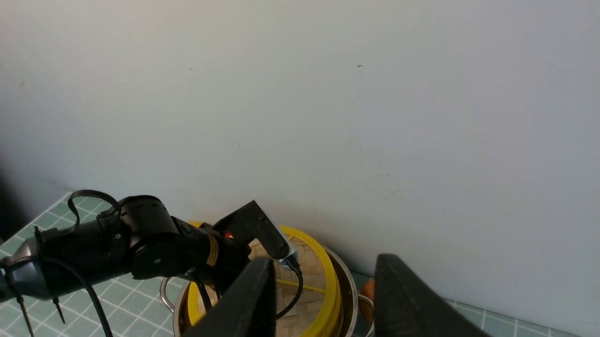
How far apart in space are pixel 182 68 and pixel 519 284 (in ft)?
1.960

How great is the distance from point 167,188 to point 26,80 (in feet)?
1.088

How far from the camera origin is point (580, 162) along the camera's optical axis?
0.482 metres

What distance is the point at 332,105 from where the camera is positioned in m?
0.566

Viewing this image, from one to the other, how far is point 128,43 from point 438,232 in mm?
547

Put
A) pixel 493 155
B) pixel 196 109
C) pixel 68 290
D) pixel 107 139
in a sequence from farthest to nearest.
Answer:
pixel 107 139 → pixel 196 109 → pixel 493 155 → pixel 68 290

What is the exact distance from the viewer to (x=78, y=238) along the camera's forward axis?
1.309 ft

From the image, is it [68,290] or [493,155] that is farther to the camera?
[493,155]

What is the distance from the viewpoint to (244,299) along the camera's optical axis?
0.090 meters

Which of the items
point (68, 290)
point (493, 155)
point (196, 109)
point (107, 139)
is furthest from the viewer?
point (107, 139)

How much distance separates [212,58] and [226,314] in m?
0.560

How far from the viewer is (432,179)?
1.897 feet

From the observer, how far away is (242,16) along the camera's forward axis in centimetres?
53.6

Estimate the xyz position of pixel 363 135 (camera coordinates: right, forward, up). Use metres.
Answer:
(0.074, 0.577, 0.056)

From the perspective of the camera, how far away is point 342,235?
731mm

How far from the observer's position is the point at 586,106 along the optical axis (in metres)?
0.442

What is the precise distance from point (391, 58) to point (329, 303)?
347 mm

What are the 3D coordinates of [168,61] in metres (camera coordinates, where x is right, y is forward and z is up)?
(-0.209, 0.635, 0.172)

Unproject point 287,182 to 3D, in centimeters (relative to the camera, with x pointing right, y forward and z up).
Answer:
(-3.7, 70.1, -1.0)

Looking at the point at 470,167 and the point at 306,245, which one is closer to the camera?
the point at 470,167

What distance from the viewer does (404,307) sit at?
0.087m

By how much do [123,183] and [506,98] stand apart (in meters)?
0.763

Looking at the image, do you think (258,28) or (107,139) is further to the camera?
(107,139)
